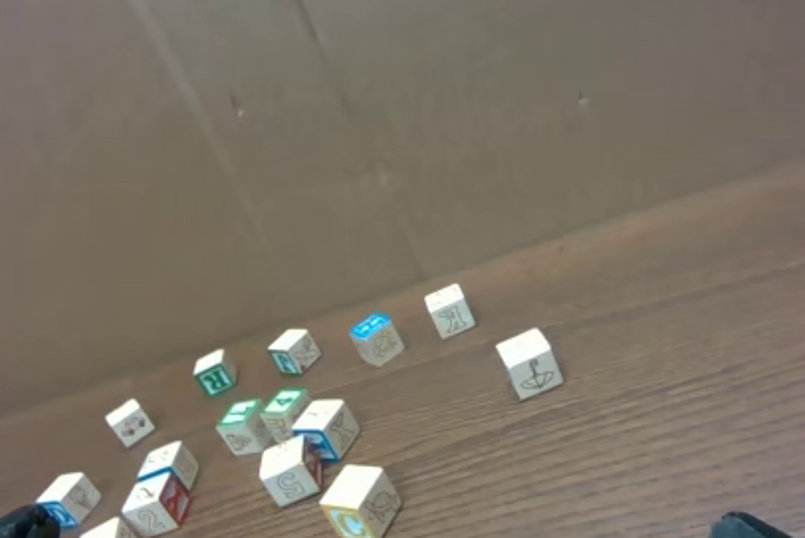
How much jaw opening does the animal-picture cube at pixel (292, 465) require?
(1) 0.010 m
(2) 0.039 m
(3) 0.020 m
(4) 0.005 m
2
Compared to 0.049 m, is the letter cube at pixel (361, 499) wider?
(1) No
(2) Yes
1
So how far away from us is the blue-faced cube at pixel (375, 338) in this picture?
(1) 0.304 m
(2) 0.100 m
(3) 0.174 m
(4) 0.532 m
4
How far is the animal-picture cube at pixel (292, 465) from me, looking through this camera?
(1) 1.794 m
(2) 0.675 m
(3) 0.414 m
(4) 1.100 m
3
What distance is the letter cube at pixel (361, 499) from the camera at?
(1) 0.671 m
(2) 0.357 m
2
